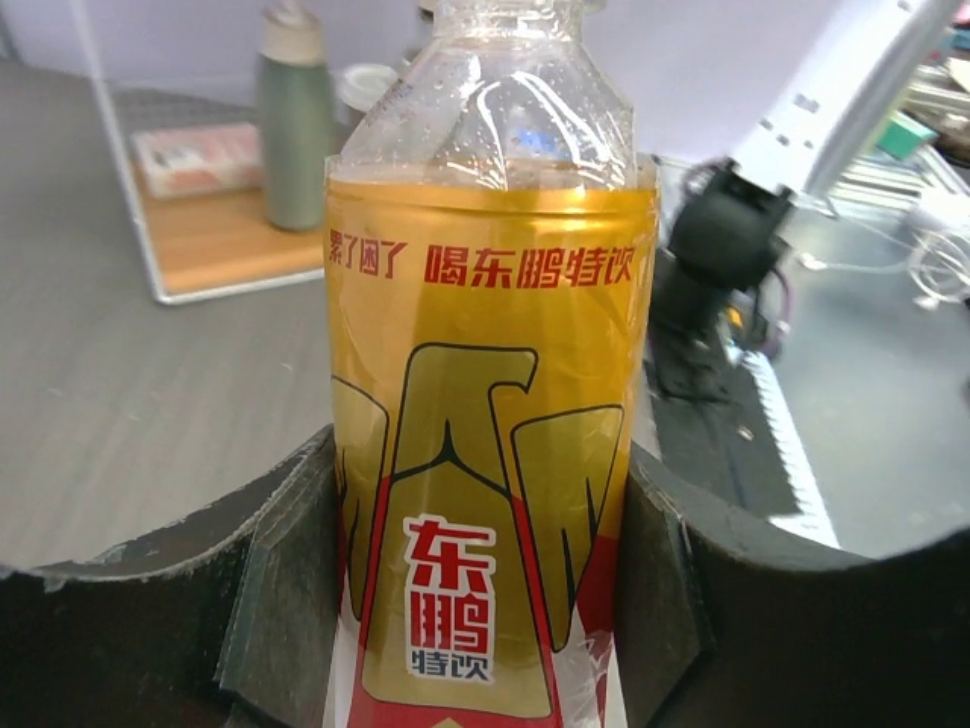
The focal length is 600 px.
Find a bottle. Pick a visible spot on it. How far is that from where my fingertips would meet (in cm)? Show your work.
Where the fingertips would meet: at (472, 440), depth ≈ 14.9 cm
Bottle: at (493, 200), depth ≈ 8.2 cm
Ahead = object depth - fingertip depth = 8.2 - 14.9 = -6.7 cm
Right of the fingertips ≈ 0.4 cm
Down from the fingertips ≈ -4.1 cm
Total distance = √(ahead² + right² + down²) = √((-6.7)² + 0.4² + (-4.1)²) = 7.9 cm
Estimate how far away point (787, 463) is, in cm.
47.4
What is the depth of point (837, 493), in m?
0.463
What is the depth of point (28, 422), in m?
0.382
